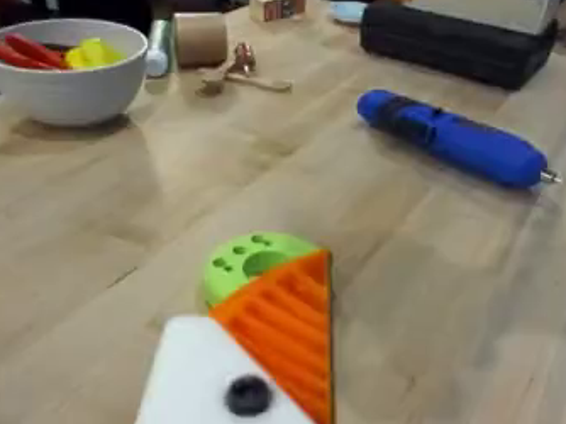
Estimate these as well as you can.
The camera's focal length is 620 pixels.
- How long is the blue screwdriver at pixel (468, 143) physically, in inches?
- My estimate is 9 in.
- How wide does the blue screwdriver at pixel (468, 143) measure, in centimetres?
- Maybe 4 cm.
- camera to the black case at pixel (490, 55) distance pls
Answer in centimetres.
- Looks like 76 cm.
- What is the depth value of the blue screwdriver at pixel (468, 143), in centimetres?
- It's 57 cm away.
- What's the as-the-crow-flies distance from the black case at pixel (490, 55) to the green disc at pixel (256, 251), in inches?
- Roughly 19 in in a straight line.
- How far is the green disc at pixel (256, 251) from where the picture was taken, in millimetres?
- I'd estimate 435 mm.
